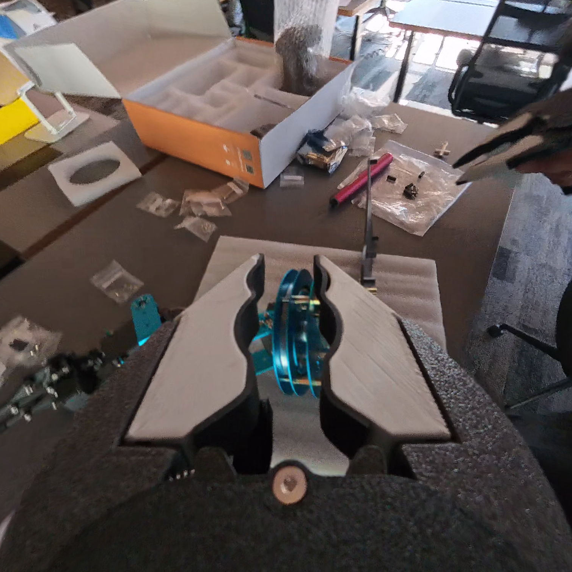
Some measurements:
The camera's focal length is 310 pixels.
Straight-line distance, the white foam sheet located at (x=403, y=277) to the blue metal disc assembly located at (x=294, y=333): 22.1 cm.
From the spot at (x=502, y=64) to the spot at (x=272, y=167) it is 228.2 cm.
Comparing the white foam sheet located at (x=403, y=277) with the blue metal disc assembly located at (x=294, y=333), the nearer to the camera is the blue metal disc assembly.
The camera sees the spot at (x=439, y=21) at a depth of 191.5 cm.
